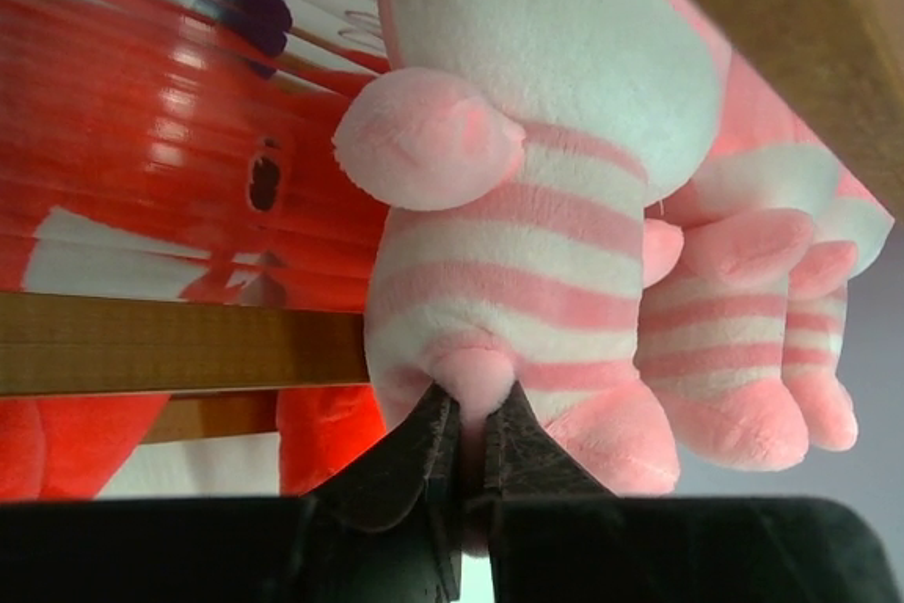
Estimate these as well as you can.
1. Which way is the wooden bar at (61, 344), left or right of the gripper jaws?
left
